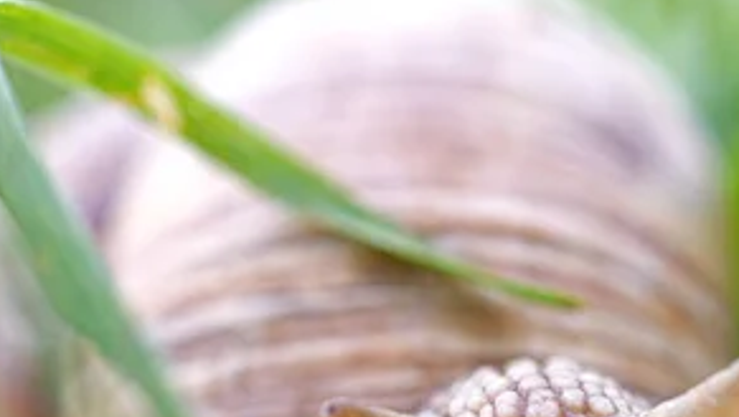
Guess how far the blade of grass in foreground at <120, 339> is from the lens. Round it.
About 10 cm
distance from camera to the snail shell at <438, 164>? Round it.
About 14 cm
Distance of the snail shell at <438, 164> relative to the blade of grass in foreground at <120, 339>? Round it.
About 4 cm
